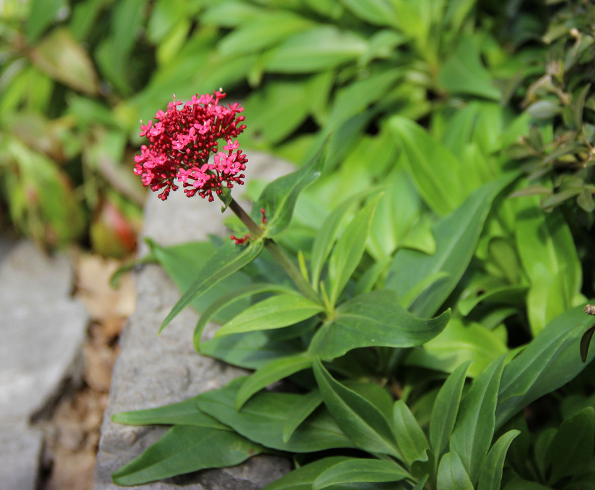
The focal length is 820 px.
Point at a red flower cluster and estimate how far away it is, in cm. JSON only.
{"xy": [192, 147], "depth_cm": 37.3}
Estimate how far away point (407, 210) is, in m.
0.569
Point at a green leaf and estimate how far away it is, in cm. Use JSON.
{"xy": [274, 420], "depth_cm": 44.2}
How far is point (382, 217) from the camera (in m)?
0.559
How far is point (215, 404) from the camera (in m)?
0.444
